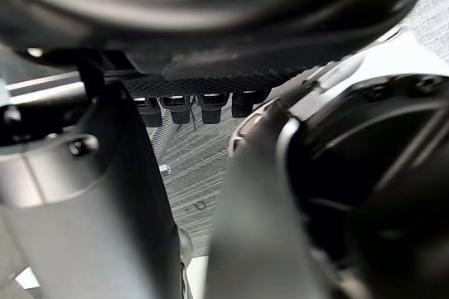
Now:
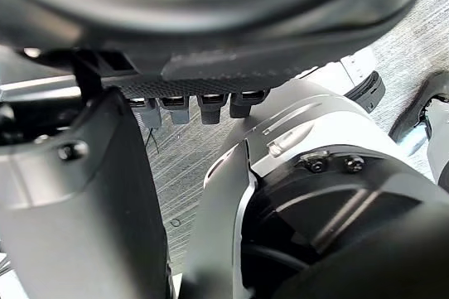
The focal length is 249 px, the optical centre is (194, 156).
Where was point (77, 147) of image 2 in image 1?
moved
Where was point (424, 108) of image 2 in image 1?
out of view
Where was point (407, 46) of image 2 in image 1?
out of view
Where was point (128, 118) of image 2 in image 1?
on the gripper
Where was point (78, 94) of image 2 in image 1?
moved
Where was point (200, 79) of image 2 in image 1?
on the gripper
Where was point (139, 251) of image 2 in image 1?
on the gripper
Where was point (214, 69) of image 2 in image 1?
on the gripper
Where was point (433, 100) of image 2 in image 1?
out of view
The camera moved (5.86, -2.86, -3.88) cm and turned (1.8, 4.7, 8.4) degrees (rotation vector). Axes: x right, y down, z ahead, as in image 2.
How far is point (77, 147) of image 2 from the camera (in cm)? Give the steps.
In image 1: it moved, so can't triangulate
Depth by eye: about 4.6 cm
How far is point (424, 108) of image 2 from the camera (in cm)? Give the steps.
In image 1: out of view, so can't triangulate
Depth by eye: about 56.6 cm
